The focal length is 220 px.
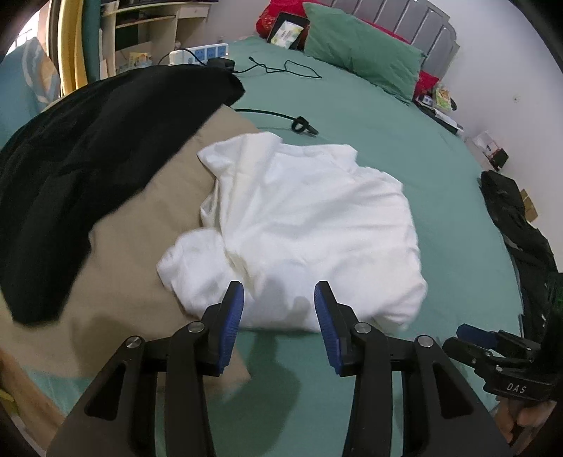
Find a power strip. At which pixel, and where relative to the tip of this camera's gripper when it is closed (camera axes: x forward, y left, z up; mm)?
(200, 54), offset (246, 189, 465)

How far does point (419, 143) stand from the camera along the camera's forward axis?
1.695 ft

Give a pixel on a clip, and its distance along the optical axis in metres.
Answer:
(299,125), 0.345 metres

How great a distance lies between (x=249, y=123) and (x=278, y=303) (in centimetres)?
20.1

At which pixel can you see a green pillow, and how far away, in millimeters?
(362, 52), 746 millimeters

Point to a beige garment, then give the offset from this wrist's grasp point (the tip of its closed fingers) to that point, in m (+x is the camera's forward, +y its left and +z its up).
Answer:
(140, 246), offset (-0.020, 0.081, 0.026)

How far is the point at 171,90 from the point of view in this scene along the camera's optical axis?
165 millimetres

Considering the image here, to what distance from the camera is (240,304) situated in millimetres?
104

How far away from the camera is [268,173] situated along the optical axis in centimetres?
18.7

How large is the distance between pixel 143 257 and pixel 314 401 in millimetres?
168

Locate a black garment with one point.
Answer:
[88,158]

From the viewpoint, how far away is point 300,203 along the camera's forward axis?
7.30 inches

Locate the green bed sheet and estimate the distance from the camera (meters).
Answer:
(439, 183), 0.411 meters

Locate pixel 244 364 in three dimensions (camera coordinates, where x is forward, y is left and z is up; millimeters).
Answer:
(144, 26, -103)

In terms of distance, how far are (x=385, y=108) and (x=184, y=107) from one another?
2.383 feet

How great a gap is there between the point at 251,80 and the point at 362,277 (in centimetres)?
50.1

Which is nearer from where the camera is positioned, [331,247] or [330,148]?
[331,247]

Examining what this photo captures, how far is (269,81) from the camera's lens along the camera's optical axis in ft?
1.492

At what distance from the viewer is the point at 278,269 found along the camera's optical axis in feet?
0.459

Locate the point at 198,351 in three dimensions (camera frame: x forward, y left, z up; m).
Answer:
(0.064, 0.028, -0.042)

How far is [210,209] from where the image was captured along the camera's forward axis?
16.1 cm

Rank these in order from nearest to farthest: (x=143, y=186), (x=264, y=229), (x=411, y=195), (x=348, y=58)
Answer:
1. (x=143, y=186)
2. (x=264, y=229)
3. (x=411, y=195)
4. (x=348, y=58)

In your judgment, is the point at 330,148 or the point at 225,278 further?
the point at 330,148
